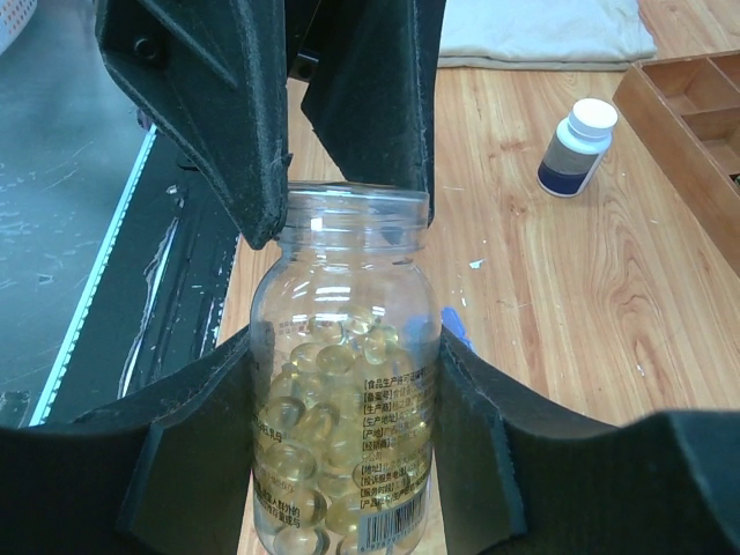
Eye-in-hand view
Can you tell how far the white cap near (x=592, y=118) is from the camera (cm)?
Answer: 39.2 centimetres.
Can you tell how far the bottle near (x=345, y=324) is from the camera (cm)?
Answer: 9.8 centimetres.
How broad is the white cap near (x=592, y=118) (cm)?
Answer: 3.7 centimetres.
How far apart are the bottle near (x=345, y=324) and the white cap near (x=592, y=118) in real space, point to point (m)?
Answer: 0.387 metres.
